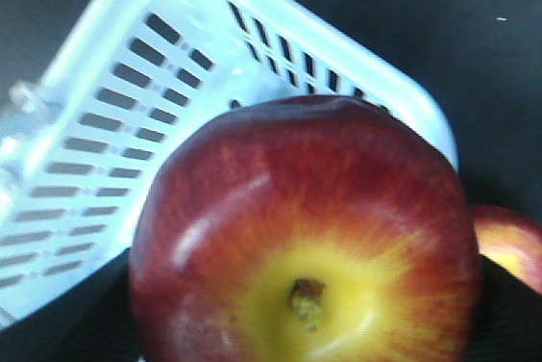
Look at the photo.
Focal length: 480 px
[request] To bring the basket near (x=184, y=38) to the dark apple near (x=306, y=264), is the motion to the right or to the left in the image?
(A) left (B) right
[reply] (B) right
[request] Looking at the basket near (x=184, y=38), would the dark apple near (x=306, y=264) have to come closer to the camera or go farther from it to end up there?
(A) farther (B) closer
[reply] (A) farther
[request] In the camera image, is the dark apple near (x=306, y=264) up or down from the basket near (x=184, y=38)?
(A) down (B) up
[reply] (A) down
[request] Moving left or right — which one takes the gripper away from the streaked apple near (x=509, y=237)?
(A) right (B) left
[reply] (B) left
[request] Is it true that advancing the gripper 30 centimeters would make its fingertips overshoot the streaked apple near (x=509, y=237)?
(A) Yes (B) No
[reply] (A) Yes
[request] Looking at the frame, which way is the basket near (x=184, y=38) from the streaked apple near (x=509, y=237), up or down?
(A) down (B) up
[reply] (B) up
